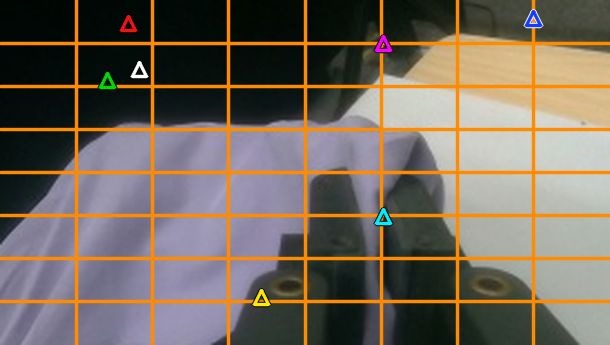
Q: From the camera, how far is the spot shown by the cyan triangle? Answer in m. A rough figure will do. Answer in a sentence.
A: The distance from the camera to the spot shown by the cyan triangle is 0.10 meters.
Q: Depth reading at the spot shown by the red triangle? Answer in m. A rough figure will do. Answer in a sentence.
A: The photo places the spot shown by the red triangle at a depth of 1.03 meters.
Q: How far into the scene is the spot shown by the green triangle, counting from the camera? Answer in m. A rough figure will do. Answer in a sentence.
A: Looking through the camera, the spot shown by the green triangle is about 1.04 meters away.
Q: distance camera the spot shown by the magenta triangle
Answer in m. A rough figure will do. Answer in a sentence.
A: The estimated depth of the spot shown by the magenta triangle from the camera is 1.59 meters.
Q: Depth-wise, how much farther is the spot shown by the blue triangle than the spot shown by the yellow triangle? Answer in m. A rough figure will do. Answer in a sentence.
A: The depth gap between the spot shown by the yellow triangle and the farther spot shown by the blue triangle is 1.40 meters.
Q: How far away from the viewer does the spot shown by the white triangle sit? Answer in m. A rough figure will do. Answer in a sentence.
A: The distance from the camera to the spot shown by the white triangle comes out to 1.08 meters.
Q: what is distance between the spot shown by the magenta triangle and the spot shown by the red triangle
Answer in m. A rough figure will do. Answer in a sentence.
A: The straight-line distance between the spot shown by the magenta triangle and the spot shown by the red triangle is 0.85 meters.
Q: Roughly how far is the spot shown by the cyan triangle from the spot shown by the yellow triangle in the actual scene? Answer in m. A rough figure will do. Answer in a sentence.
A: The distance of the spot shown by the cyan triangle from the spot shown by the yellow triangle is about 0.04 meters.
